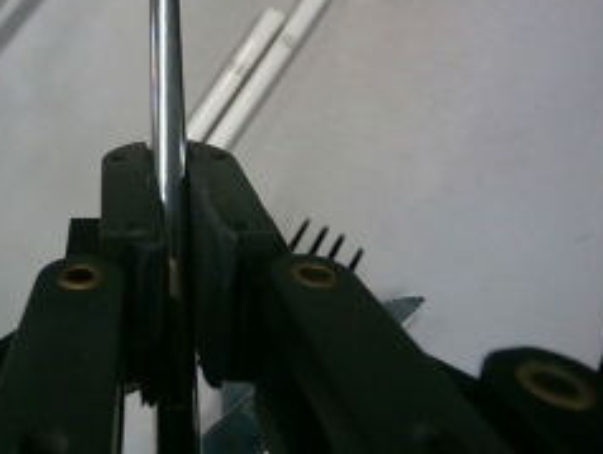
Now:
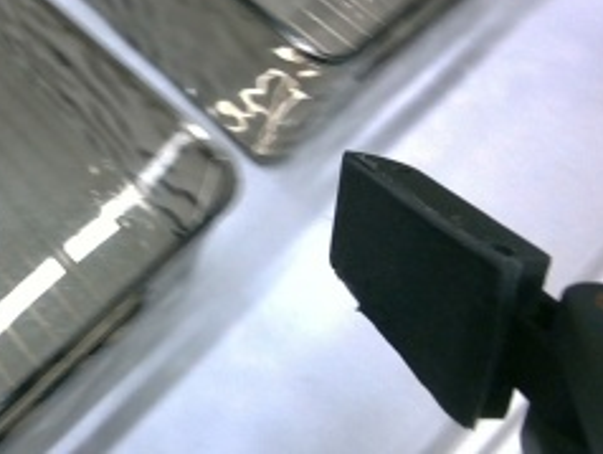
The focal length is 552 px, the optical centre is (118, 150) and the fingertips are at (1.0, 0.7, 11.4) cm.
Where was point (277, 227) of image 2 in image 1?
out of view
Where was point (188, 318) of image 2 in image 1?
out of view
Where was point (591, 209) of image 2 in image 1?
[201, 45]
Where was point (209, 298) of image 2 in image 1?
out of view
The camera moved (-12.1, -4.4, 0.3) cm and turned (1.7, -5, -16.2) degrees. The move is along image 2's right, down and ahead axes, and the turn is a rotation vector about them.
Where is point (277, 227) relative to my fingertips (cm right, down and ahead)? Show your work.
Match in image 1: out of view, so can't triangulate
Depth by eye ≈ 20.9 cm
Right of the camera = (x - centre x) × depth / focal length = (277 - 118) × 20.9 / 552 = 6.0 cm
Down from the camera = (y - centre y) × depth / focal length = (227 - 150) × 20.9 / 552 = 2.9 cm
From the fingertips = (right, down, depth) - fingertips = (6.0, 2.9, 20.9) - (1.0, 0.7, 11.4) = (5.0, 2.2, 9.5) cm
Would closing now pinch that exact spot? no
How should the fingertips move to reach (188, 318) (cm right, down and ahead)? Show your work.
Match in image 1: out of view, so can't triangulate
Depth by eye ≈ 19.5 cm
Right of the camera = (x - centre x) × depth / focal length = (188 - 118) × 19.5 / 552 = 2.5 cm
Down from the camera = (y - centre y) × depth / focal length = (318 - 150) × 19.5 / 552 = 5.9 cm
From the fingertips = (right, down, depth) - fingertips = (2.5, 5.9, 19.5) - (1.0, 0.7, 11.4) = (1.5, 5.2, 8.1) cm
Would closing now pinch that exact spot? no
